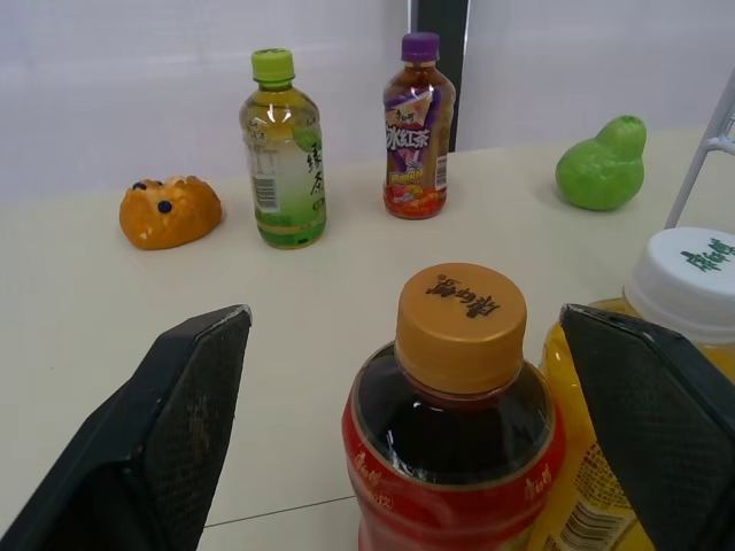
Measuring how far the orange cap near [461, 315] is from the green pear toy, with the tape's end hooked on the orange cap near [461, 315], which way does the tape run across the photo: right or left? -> Right
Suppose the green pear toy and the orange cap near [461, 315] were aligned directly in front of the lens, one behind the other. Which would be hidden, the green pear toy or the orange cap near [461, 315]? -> The green pear toy
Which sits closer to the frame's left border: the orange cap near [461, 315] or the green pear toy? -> The orange cap
